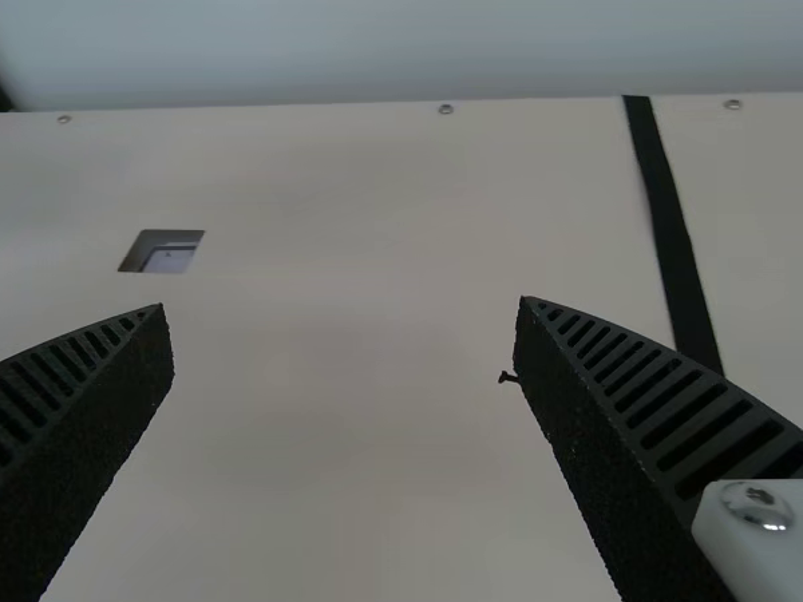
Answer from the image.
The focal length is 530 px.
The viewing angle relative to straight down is 40 deg.
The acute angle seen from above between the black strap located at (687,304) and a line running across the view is 82 deg.
